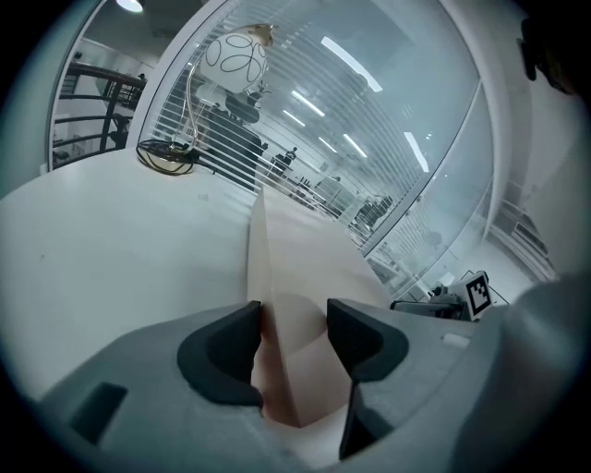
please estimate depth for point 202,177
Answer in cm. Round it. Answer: 31 cm
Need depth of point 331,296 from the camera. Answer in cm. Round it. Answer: 12 cm
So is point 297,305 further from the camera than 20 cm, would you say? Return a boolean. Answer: False
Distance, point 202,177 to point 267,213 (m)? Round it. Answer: 0.29 m
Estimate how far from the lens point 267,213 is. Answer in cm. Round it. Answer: 16 cm
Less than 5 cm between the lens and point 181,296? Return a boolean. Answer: False
